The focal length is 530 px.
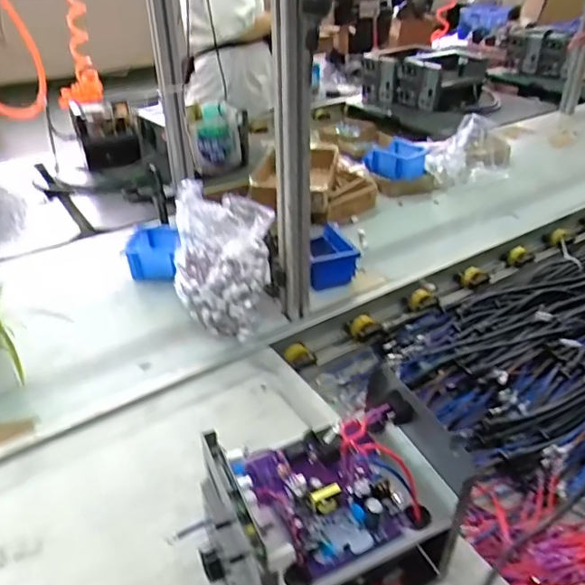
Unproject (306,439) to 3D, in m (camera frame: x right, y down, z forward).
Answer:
(0.014, 0.148, 0.535)

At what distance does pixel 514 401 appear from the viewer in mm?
838

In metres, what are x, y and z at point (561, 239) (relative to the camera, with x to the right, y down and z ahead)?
(0.593, -0.117, 1.173)

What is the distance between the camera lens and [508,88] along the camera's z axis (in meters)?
2.500

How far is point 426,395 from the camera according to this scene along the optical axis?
859mm

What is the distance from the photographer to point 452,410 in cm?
82.5

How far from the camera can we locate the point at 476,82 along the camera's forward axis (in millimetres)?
1969

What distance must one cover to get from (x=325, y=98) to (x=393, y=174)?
99.4cm

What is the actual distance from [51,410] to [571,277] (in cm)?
101.7

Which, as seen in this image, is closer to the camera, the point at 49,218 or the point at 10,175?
the point at 49,218

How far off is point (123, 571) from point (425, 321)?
672mm

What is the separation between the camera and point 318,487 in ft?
1.578

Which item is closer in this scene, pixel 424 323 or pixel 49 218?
pixel 424 323

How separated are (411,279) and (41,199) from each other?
3.140 ft

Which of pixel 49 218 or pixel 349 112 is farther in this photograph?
pixel 349 112

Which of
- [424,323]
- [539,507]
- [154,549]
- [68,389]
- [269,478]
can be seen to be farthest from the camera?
[424,323]

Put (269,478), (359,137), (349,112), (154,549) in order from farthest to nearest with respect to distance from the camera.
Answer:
(349,112), (359,137), (154,549), (269,478)

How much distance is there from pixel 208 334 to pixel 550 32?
6.898 ft

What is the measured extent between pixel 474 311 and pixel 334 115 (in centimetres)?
132.5

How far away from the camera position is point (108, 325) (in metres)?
0.916

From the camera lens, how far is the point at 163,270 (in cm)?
105.5

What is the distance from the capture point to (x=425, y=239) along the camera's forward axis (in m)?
1.328

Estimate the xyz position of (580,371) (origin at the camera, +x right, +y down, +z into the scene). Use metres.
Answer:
(0.469, 0.128, 0.868)
